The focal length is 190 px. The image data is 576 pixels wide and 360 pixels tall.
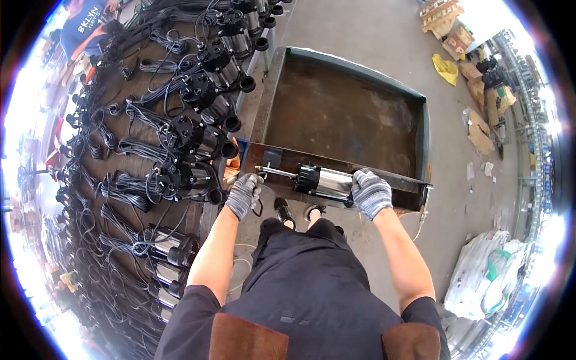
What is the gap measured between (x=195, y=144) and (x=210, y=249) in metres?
0.263

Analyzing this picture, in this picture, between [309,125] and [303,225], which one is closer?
[309,125]

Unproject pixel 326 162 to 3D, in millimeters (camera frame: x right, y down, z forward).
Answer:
(141, -48, 597)

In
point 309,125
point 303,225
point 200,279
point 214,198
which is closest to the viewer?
point 200,279

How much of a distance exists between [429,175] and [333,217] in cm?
85.0

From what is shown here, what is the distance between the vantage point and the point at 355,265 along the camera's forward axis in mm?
412

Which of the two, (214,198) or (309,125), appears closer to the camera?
(214,198)

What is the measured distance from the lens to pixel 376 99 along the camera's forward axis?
2.367 ft

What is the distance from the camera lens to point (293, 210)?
4.482 ft

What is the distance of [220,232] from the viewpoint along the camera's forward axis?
0.407 meters

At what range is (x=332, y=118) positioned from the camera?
0.712m

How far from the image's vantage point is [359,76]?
28.06 inches

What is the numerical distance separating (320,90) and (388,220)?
1.933ft

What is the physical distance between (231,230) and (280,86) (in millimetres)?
572

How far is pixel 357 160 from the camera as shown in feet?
2.425

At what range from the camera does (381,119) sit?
0.726 metres

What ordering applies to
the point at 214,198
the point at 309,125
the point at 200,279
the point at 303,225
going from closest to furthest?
the point at 200,279 → the point at 214,198 → the point at 309,125 → the point at 303,225

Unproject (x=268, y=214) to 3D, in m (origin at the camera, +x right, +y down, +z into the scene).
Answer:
(-0.109, 0.272, 1.334)

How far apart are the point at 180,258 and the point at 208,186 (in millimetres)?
250

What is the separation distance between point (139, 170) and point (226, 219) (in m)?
0.481

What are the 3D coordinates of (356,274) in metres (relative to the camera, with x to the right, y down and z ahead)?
(0.172, 0.227, 0.366)

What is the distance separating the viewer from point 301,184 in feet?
1.708
